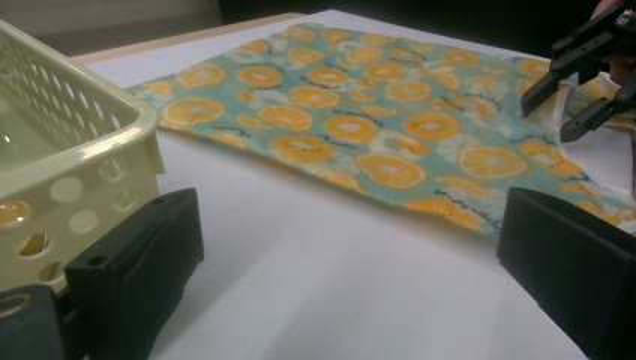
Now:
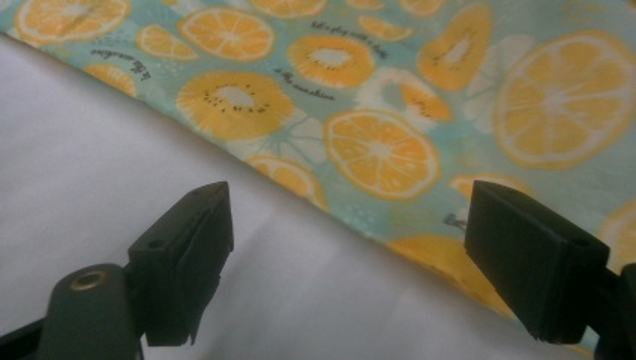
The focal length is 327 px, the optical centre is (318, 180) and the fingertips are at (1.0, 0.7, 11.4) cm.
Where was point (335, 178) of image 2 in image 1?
[366, 180]
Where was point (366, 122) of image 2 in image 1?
[378, 158]
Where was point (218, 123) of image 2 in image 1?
[295, 156]
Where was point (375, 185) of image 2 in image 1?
[390, 183]
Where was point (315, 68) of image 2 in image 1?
[341, 133]
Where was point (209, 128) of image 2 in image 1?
[290, 159]
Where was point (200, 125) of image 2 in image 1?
[284, 158]
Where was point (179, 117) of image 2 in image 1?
[272, 155]
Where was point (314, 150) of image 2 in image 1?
[352, 168]
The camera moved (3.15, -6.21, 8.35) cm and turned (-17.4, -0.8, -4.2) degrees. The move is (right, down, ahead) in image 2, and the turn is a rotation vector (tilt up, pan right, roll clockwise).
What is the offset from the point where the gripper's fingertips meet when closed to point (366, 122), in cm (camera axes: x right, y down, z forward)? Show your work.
Same point in image 1: (378, 158)
Lens distortion: small
With the camera's turn undone = (378, 158) rotated by (17.4, 0.8, 4.2) degrees = (392, 58)
Parallax in y = 58 - 122 = -64 px
Pixels from centre = 58 - 180 = -122 px
Depth = (focal length × move down - pixels from centre × move ahead) / parallax = (327 × (-6.21) - (-122) × 8.35) / (-64) = (-2030.67 - (-1018.7)) / (-64) = -1011.97 / (-64) = 15.8 cm
Right of the camera = (x - centre x) × depth / focal length = (366 - 318) × 15.8 / 327 = 2.3 cm
Down from the camera = (y - centre y) × depth / focal length = (122 - 180) × 15.8 / 327 = -2.8 cm
Offset = (right, down, depth) - fingertips = (2.3, -2.8, 15.8) - (1.0, 0.7, 11.4) = (1.3, -3.5, 4.4) cm
Between the fingers? no
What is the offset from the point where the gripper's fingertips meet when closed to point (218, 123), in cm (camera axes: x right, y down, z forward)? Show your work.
Same point in image 1: (295, 156)
Lens distortion: small
With the camera's turn undone = (295, 156) rotated by (17.4, 0.8, 4.2) degrees = (304, 49)
Parallax in x = 304 - 218 = 86 px
Pixels from centre = 304 - 318 = -14 px
Depth = (focal length × move right - pixels from centre × move ahead) / parallax = (327 × 3.15 - (-14) × 8.35) / 86 = (1030.05 - (-116.9)) / 86 = 1146.95 / 86 = 13.3 cm
Right of the camera = (x - centre x) × depth / focal length = (218 - 318) × 13.3 / 327 = -4.1 cm
Down from the camera = (y - centre y) × depth / focal length = (123 - 180) × 13.3 / 327 = -2.3 cm
Offset = (right, down, depth) - fingertips = (-4.1, -2.3, 13.3) - (1.0, 0.7, 11.4) = (-5.1, -3.0, 1.9) cm
Between the fingers? no
